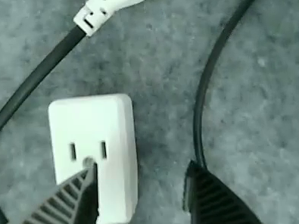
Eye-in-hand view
Find the distance between pixel (240, 216) and pixel (252, 162). In inches, please. Roughly is fine. Answer in JSON. -> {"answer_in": 2}
Pixel (51, 77) vs the tilted socket near (93, 134): how much deeper into the scene is the first? In inches, please. Roughly is fine. Answer in JSON. -> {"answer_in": 1}
please estimate depth for pixel (234, 9)
In inches, please. Roughly is fine. Answer in JSON. -> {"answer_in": 5}
Pixel (200, 221) is how far from the tilted socket near (93, 134)? In inches, please. Roughly is fine. Answer in JSON. -> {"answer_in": 2}
what depth is pixel (7, 39) at
In inches, please. Roughly is fine. Answer in JSON. -> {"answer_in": 6}
Judging by depth only, is pixel (200, 221) nearer to the viewer than pixel (252, 162)? Answer in JSON. -> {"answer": true}
Which of the two, pixel (240, 216) or pixel (63, 136), is further from the camera? Answer in JSON. -> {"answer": "pixel (63, 136)"}
